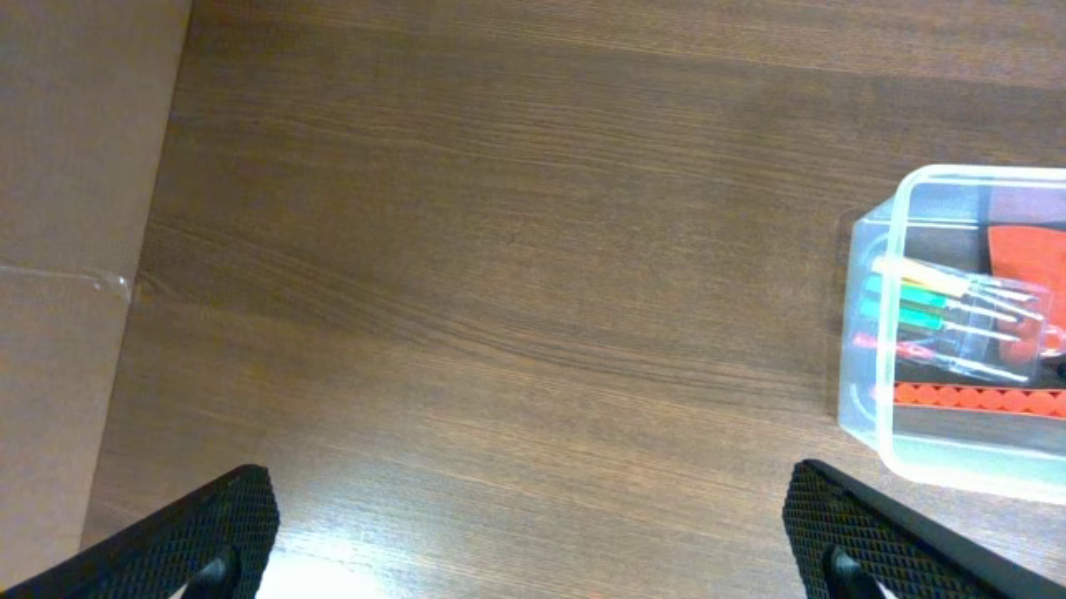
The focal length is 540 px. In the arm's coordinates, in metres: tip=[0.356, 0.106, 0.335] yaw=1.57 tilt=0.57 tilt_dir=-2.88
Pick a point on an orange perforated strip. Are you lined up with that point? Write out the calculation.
Orange perforated strip: pixel (1030, 401)
Spot straight below the gripper: (604, 383)
Error right in the picture ≈ 0.296 m
Error up in the picture ≈ -0.006 m
Picture right, in the arm's axes = (cos(yaw), sin(yaw)) = (cos(1.57), sin(1.57)) = (0.001, 1.000)
Picture up, in the arm's axes = (-sin(yaw), cos(yaw)) = (-1.000, 0.001)
Move = error right × picture right + error up × picture up = 0.296 × (0.001, 1.000) + (-0.006) × (-1.000, 0.001) = (0.006, 0.296) m
Goal = tip + move = (0.356, 0.106) + (0.006, 0.296) = (0.362, 0.402) m
Length of the move = √(0.006² + 0.296²) = 0.296 m
Lined up (within 0.02 m)? 0.296 ≥ 0.02, so no
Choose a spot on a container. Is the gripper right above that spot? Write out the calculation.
Container: pixel (971, 441)
Spot straight below the gripper: (604, 383)
Error right in the picture ≈ 0.265 m
Error up in the picture ≈ -0.036 m
Picture right, in the arm's axes = (cos(yaw), sin(yaw)) = (cos(1.57), sin(1.57)) = (0.001, 1.000)
Picture up, in the arm's axes = (-sin(yaw), cos(yaw)) = (-1.000, 0.001)
Move = error right × picture right + error up × picture up = 0.265 × (0.001, 1.000) + (-0.036) × (-1.000, 0.001) = (0.036, 0.265) m
Goal = tip + move = (0.356, 0.106) + (0.036, 0.265) = (0.392, 0.371) m
Length of the move = √(0.036² + 0.265²) = 0.267 m
Lined up (within 0.02 m)? 0.267 ≥ 0.02, so no
